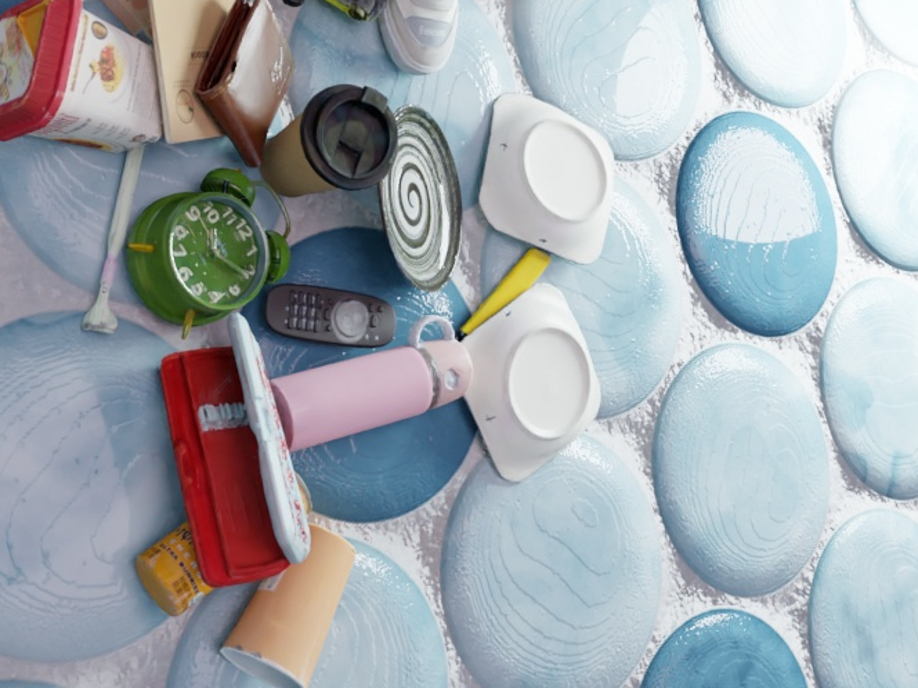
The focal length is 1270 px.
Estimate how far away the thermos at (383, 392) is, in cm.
114.1
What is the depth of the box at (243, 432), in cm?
101.3
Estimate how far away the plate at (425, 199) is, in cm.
119.6
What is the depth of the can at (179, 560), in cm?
105.0
